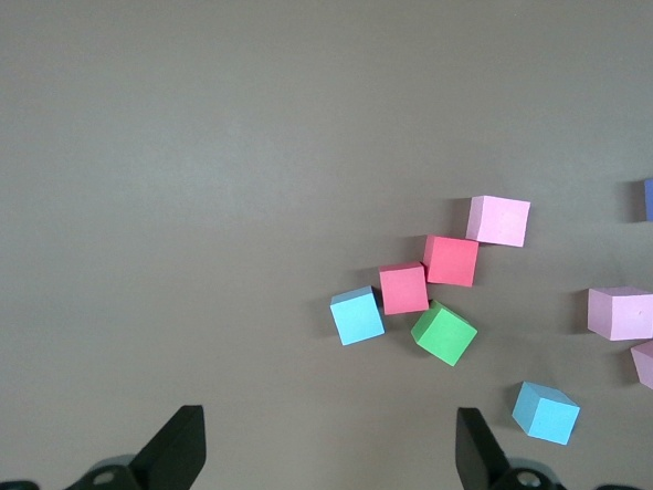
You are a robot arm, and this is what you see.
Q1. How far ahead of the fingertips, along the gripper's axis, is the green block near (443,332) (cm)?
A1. 41.6 centimetres

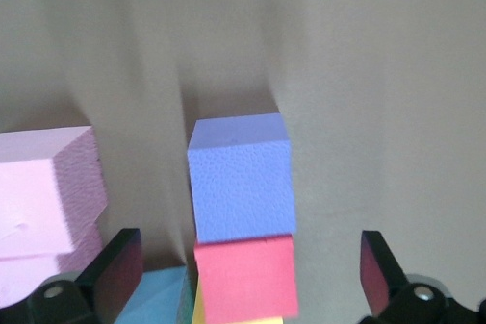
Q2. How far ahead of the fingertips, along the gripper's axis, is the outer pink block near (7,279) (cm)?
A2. 5.1 centimetres

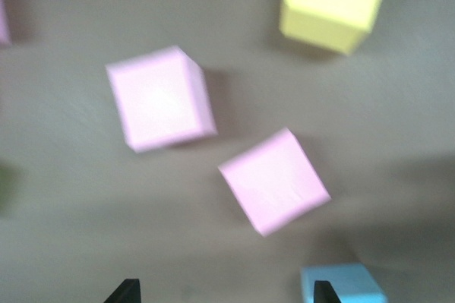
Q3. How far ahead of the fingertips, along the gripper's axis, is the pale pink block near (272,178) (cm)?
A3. 6.7 centimetres

